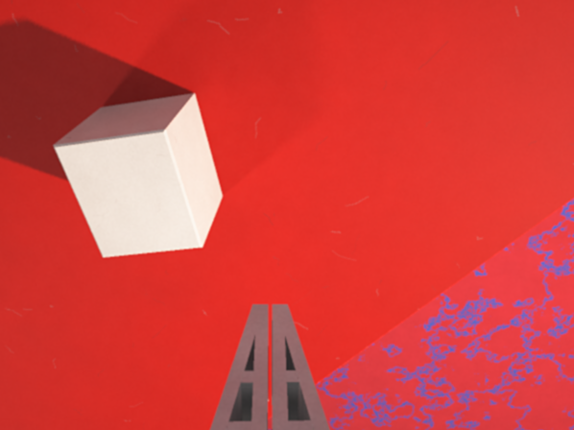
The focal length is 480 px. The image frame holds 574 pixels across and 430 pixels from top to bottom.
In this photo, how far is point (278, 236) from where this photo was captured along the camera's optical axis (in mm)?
224

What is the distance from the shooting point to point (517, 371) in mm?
1416

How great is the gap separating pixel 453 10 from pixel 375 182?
72mm

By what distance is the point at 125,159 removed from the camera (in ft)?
0.534

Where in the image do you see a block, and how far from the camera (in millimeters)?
[143, 176], 165 millimeters

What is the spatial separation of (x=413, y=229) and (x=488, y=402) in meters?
1.513

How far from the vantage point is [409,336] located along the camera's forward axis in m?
1.375

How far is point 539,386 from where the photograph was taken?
56.68 inches

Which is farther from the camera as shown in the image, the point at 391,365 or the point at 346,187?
the point at 391,365

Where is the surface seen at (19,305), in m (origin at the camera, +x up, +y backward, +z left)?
(-0.049, -0.259, 0.144)

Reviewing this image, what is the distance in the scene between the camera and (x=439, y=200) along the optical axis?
0.208m

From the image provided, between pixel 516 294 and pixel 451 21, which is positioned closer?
pixel 451 21

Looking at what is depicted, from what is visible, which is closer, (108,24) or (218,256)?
(108,24)

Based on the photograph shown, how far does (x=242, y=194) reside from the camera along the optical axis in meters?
0.214

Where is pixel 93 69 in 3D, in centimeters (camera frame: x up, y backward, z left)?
(5.7, -19.0, 7.6)

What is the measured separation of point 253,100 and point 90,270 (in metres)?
0.124

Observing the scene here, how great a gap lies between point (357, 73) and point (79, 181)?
109 mm

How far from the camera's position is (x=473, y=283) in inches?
49.75
